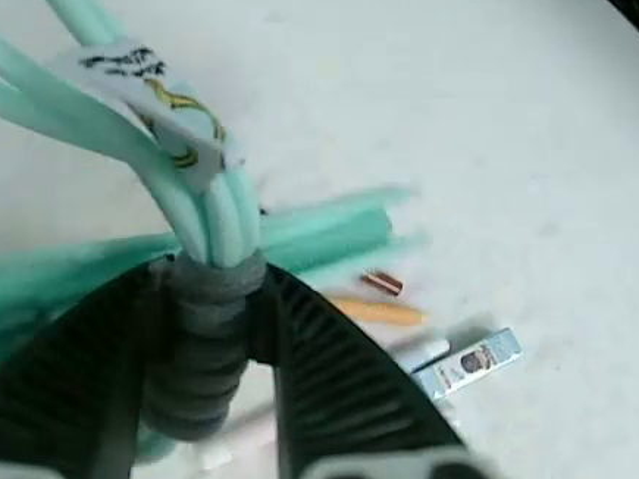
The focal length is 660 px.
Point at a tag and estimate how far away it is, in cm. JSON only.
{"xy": [125, 71], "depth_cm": 11.8}
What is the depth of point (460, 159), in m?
0.392
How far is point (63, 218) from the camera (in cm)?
34.4
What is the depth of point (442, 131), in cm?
39.6
